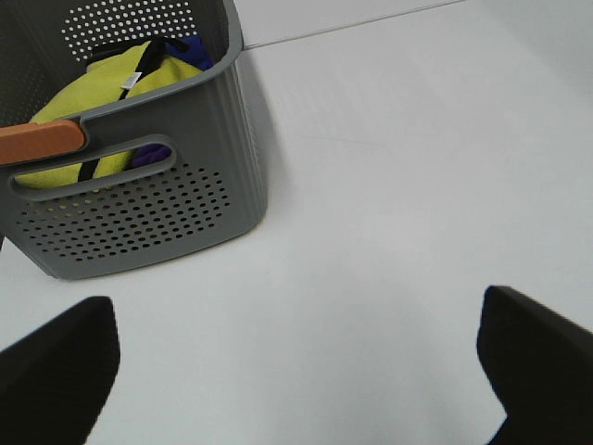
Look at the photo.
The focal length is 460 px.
Question: Which lies at the greater depth: the point at (388, 268) or the yellow cloth at (111, 92)?
(1) the yellow cloth at (111, 92)
(2) the point at (388, 268)
Answer: (1) the yellow cloth at (111, 92)

Question: Need depth of the point at (50, 230) from the camera.
(1) 80.3 cm
(2) 36.8 cm
Answer: (2) 36.8 cm

Question: How much further from the camera does the point at (456, 87) appear to be than the point at (55, 129)?
(1) 26.7 cm
(2) 53.7 cm
Answer: (1) 26.7 cm

